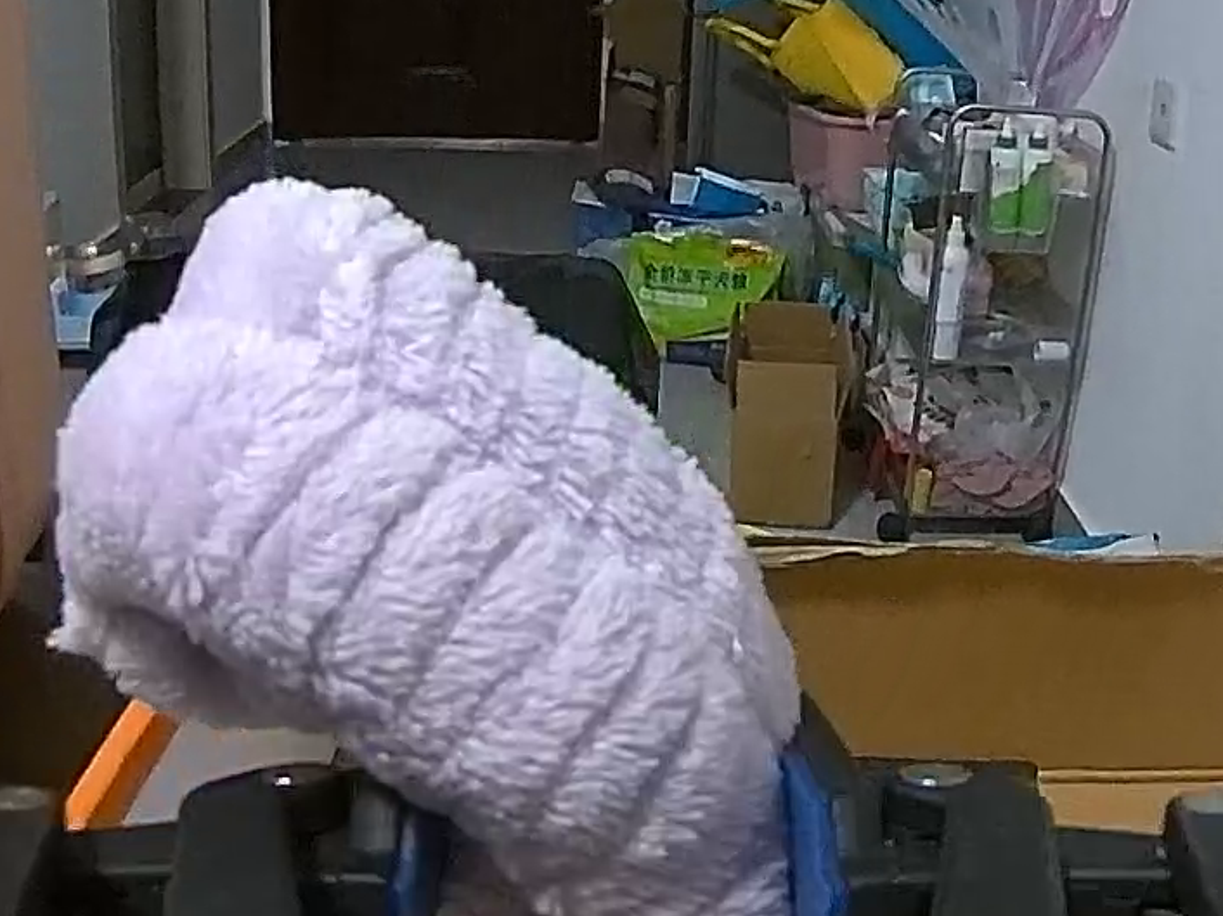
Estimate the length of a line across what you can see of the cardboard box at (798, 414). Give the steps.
True size: about 16.6 cm
Edge pixels: (731, 414), (841, 414)
Apparent size = 841 - 731 = 110 px
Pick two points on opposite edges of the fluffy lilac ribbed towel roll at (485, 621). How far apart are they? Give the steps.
True size: about 4.1 cm
Edge pixels: (369, 766), (650, 419)
Apparent size = sqrt((650 - 369)^2 + (766 - 419)^2) = 447 px
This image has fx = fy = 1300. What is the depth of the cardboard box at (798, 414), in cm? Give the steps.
Distance from the camera = focal length * true size / apparent size = 1300 * 16.6 / 110 = 196.2 cm
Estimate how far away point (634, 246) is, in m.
2.552
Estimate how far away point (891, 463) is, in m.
2.018
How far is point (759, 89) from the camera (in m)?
2.678
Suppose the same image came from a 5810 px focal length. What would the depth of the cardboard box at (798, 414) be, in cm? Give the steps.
Distance from the camera = focal length * true size / apparent size = 5810 * 16.6 / 110 = 876.8 cm
